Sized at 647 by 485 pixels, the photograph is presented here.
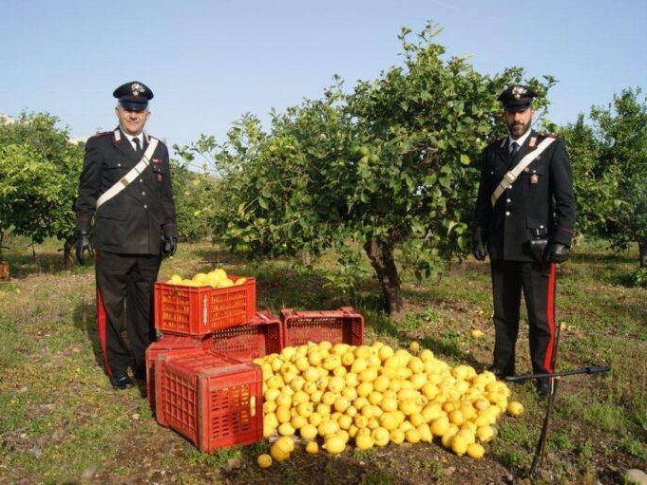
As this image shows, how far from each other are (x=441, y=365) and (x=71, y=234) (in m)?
10.0

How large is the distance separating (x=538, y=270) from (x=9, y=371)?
5.12 m

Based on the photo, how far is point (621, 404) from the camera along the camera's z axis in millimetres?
4670

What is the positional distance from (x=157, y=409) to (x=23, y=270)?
10.9m

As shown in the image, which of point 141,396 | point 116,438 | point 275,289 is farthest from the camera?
point 275,289

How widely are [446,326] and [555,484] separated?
396 centimetres

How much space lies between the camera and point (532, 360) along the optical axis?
487cm

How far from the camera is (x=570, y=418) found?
14.4 ft

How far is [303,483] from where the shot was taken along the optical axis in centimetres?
337

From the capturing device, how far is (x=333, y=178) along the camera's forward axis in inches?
220

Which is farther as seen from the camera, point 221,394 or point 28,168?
point 28,168

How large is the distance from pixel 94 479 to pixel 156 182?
2650mm

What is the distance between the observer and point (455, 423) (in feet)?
13.1

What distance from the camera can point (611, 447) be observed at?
12.9 ft

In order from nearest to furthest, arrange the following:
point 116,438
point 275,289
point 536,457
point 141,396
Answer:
point 536,457
point 116,438
point 141,396
point 275,289

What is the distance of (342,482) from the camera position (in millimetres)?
3382

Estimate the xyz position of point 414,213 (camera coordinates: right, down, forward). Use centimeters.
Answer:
(101, -33, 607)

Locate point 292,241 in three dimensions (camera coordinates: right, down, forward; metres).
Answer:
(-0.36, -0.01, 6.16)

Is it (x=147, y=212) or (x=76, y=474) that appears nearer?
(x=76, y=474)

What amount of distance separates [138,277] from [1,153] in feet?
23.7

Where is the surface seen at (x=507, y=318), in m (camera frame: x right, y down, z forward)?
(1.71, 0.70, 5.07)

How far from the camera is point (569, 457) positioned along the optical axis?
3.78 metres
